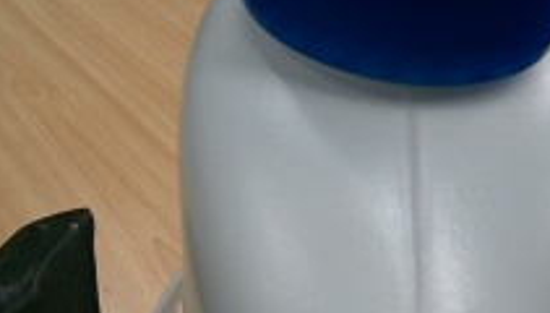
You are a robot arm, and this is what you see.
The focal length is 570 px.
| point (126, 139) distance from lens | 35.4 centimeters. |
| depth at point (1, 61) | 40.6 centimeters. |
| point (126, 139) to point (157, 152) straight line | 2.4 centimeters. |
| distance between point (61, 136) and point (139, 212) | 8.3 centimeters. |
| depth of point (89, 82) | 39.4 centimeters. |
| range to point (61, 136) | 35.2 centimeters. |
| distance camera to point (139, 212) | 31.2 centimeters. |
